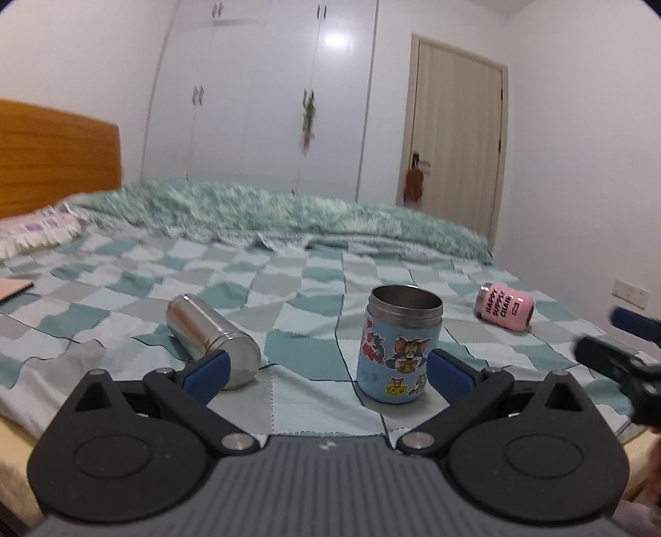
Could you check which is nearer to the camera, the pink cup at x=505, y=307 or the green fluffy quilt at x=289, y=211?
the pink cup
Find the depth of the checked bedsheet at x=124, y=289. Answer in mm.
approx. 499 millimetres
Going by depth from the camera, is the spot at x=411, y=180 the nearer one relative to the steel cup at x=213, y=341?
no
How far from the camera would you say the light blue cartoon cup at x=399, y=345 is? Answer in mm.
approx. 283 millimetres
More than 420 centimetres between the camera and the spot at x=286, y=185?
no
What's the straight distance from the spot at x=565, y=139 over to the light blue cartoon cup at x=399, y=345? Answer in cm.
approx. 218.5 centimetres
